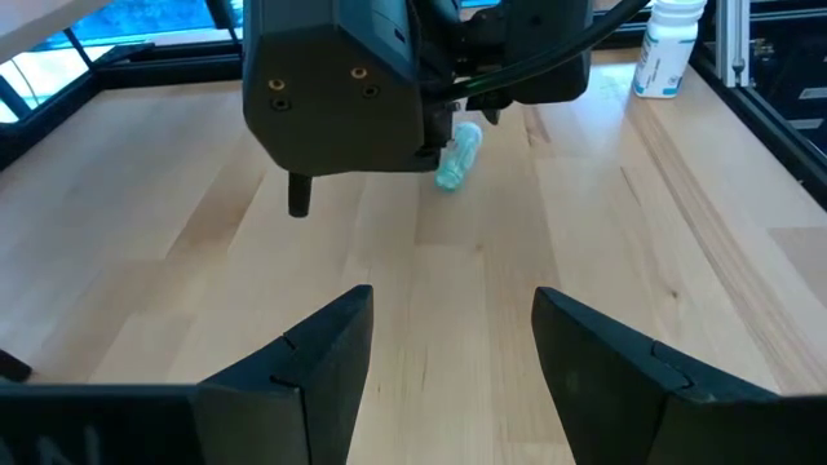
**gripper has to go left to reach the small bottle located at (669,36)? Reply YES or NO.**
NO.

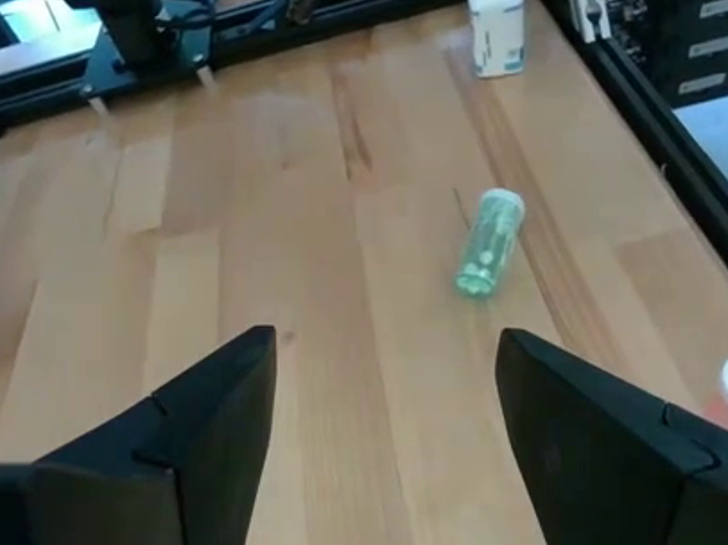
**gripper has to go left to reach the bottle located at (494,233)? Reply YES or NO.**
NO.

